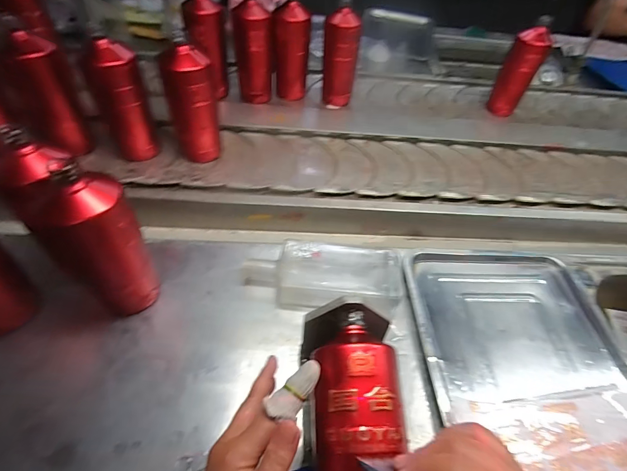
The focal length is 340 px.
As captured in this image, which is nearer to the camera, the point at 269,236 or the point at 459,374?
the point at 459,374

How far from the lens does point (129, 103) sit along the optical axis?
59.7 cm

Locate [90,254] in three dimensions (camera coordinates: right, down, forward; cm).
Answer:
(-25.6, 2.2, 39.8)

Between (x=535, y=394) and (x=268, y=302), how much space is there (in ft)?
1.21

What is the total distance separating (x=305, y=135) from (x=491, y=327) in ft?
1.68

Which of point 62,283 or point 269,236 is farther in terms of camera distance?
point 269,236

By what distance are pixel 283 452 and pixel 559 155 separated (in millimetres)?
844

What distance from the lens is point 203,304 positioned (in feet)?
1.57

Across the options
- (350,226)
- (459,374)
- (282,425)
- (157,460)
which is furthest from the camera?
(350,226)

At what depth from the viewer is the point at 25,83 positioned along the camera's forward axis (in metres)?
0.60

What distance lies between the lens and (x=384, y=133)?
0.76m

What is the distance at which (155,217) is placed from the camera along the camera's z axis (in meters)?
0.59

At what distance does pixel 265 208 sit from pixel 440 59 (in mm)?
921

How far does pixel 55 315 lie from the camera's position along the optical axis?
466 mm

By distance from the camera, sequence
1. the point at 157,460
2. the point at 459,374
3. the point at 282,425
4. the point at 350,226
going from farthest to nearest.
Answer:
the point at 350,226, the point at 459,374, the point at 157,460, the point at 282,425

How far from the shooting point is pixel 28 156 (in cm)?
38.6

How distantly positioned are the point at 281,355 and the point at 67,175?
30.7cm

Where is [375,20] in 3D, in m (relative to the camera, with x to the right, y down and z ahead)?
(0.244, -0.849, 1.313)

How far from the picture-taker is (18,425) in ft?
1.22

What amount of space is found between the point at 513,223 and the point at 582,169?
0.26 metres

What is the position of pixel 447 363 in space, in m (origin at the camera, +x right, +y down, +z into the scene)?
(0.175, 0.167, 0.438)

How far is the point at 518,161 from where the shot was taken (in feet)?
2.38

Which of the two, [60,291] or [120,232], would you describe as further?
[60,291]
